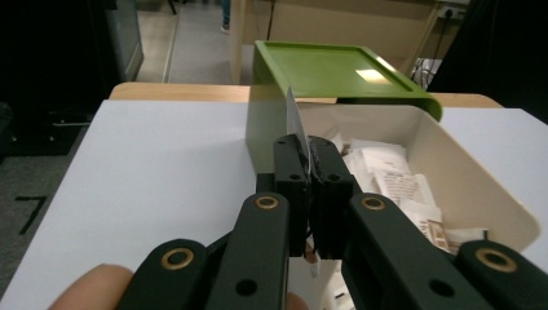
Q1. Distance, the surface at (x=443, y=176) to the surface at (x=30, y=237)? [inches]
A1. 45.2 in.

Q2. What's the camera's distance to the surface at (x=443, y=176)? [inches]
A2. 9.1 in.

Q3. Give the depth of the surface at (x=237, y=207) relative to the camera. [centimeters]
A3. 28.5 cm.

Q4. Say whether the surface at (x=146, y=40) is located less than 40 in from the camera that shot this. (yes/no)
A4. No.

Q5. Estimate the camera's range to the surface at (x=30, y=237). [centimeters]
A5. 88.2 cm.

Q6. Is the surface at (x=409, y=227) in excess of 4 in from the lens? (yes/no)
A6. No.

